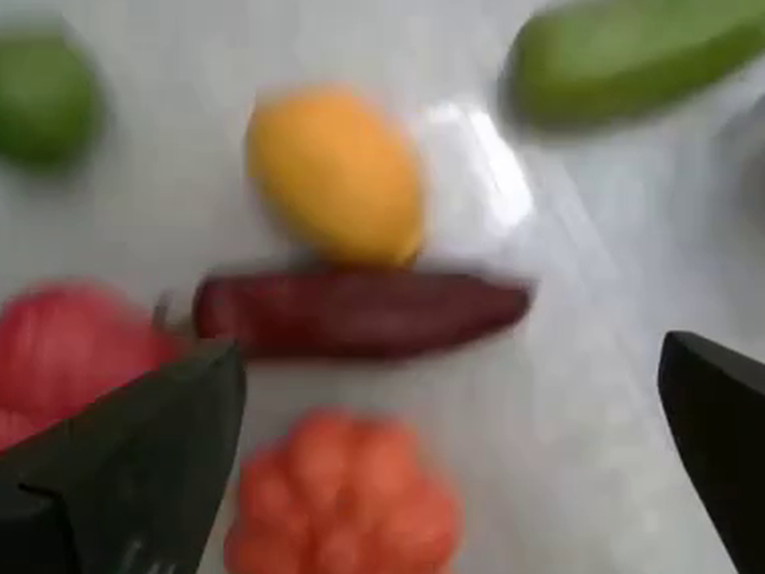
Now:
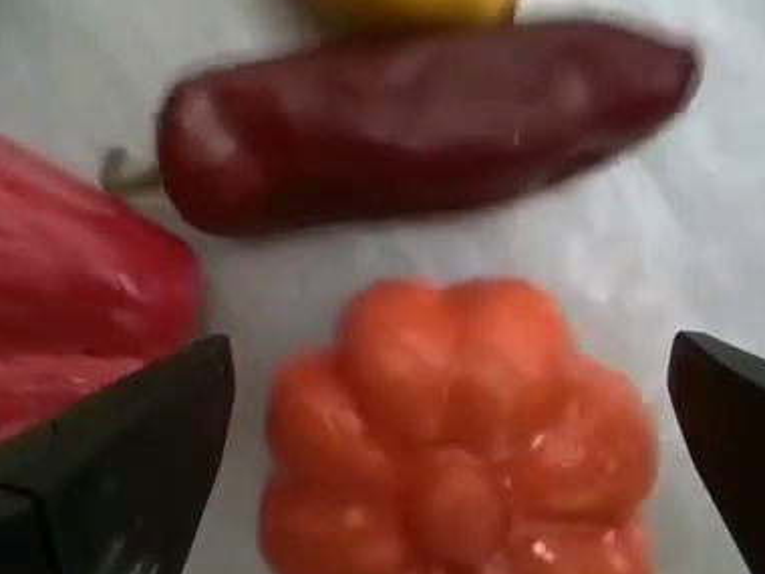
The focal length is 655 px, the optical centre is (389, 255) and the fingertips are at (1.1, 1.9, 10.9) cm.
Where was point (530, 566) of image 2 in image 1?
out of view
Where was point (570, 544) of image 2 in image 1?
out of view
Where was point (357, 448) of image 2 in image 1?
[285, 513]
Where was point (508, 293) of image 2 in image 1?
[388, 431]
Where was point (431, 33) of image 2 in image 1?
[364, 271]
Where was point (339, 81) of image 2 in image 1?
[306, 294]
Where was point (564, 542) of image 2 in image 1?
out of view
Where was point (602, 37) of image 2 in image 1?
[467, 284]
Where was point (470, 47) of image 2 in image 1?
[385, 282]
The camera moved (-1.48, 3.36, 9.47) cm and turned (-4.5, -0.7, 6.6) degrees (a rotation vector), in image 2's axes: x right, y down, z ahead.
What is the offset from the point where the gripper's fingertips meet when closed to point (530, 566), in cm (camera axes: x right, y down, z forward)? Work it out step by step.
In image 1: out of view, so can't triangulate
Estimated depth: about 10.7 cm
Right of the camera = (x - centre x) * depth / focal length = (530 - 389) * 10.7 / 655 = 2.3 cm
Down from the camera = (y - centre y) * depth / focal length = (566 - 255) * 10.7 / 655 = 5.1 cm
Offset = (right, down, depth) - fingertips = (2.3, 5.1, 10.7) - (1.1, 1.9, 10.9) = (1.2, 3.2, -0.2) cm
Between the fingers? no
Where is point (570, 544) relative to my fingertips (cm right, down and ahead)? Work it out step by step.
In image 1: out of view, so can't triangulate
Estimated depth: about 10.9 cm
Right of the camera = (x - centre x) * depth / focal length = (570 - 389) * 10.9 / 655 = 3.0 cm
Down from the camera = (y - centre y) * depth / focal length = (544 - 255) * 10.9 / 655 = 4.8 cm
Offset = (right, down, depth) - fingertips = (3.0, 4.8, 10.9) - (1.1, 1.9, 10.9) = (1.9, 2.9, 0.0) cm
Between the fingers? no
